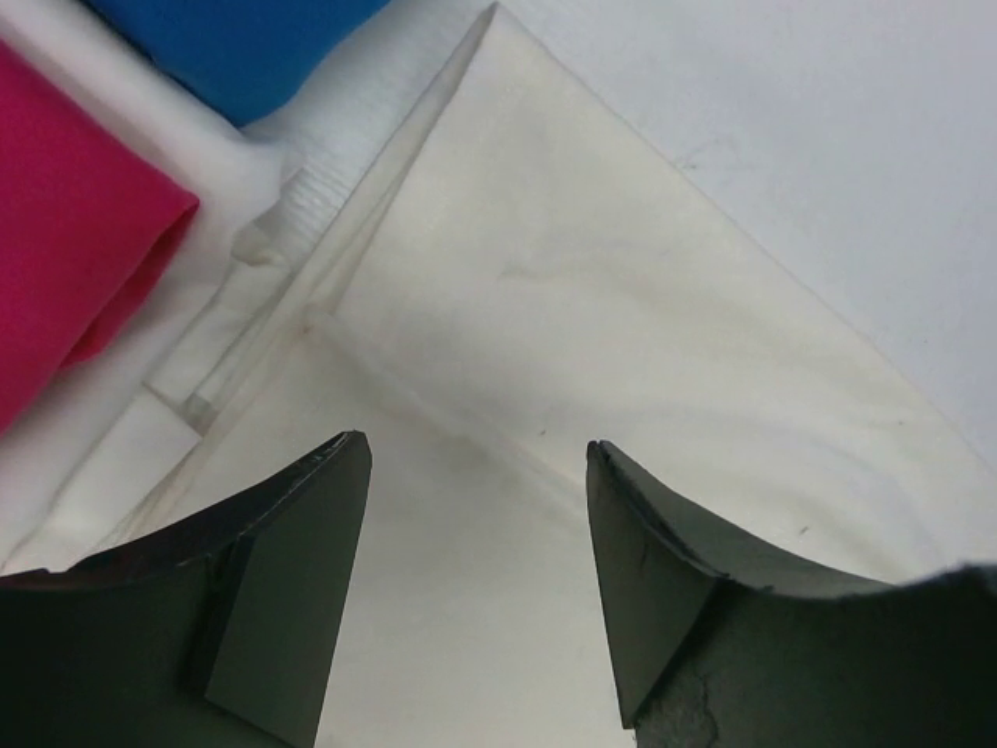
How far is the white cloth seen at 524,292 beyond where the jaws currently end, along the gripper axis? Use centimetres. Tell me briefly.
Something like 7.8 cm.
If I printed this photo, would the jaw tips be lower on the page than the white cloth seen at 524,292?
Yes.
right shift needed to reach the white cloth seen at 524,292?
Yes.
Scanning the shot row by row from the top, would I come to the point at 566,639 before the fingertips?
No.
